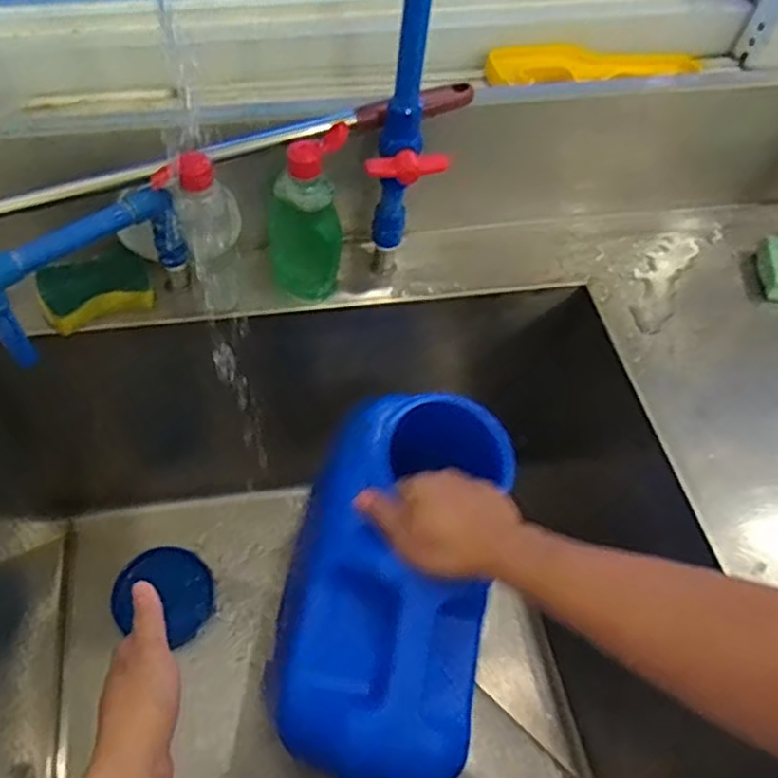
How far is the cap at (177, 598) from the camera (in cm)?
84.8
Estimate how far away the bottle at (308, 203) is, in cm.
59.8
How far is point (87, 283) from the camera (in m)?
0.617
